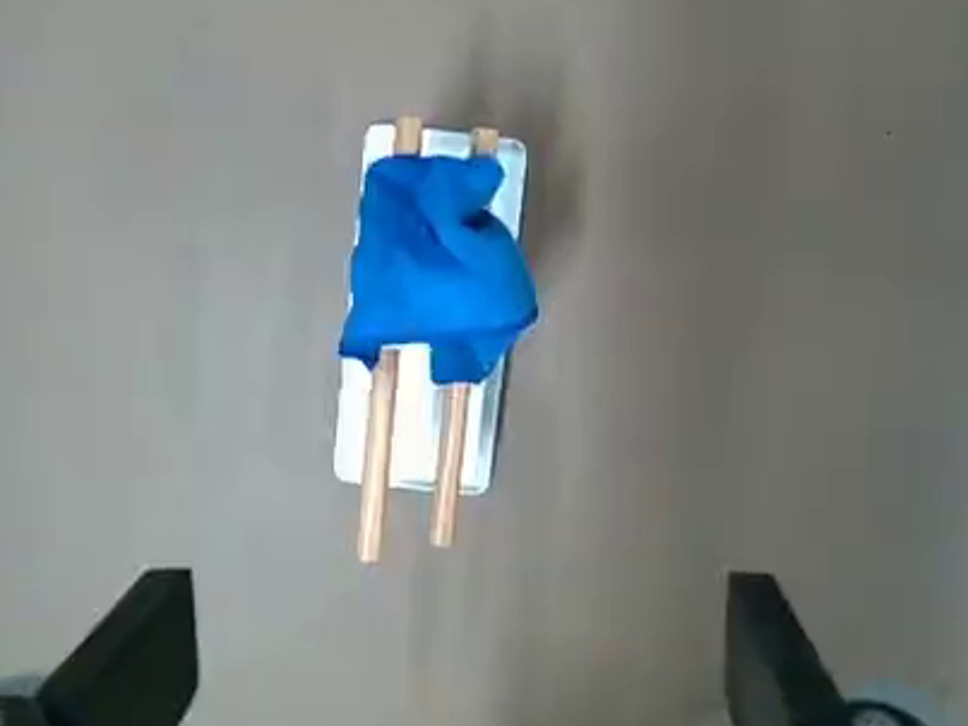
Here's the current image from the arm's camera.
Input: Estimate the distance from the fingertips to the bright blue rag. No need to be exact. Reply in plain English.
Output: The gap from the gripper tips to the bright blue rag is around 0.28 meters.
